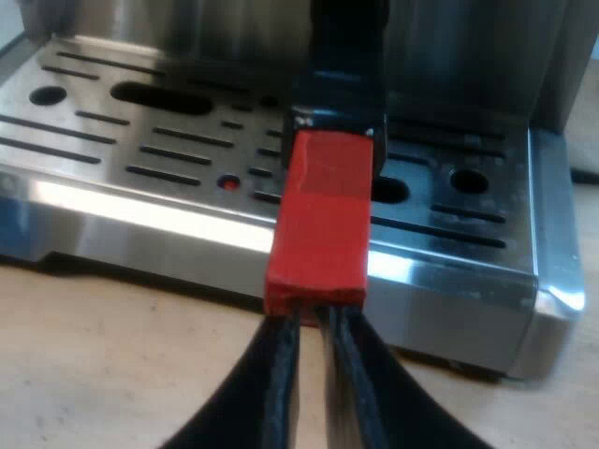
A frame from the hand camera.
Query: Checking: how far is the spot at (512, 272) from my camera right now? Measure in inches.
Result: Close to 9.4 in.
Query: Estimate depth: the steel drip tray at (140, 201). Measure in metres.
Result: 0.257 m or so.
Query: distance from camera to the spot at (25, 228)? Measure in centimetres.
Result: Estimated at 26.8 cm.
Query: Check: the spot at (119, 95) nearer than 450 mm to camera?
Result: yes
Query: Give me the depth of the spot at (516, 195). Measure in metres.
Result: Close to 0.271 m.
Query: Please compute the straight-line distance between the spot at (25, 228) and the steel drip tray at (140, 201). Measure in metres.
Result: roughly 0.058 m
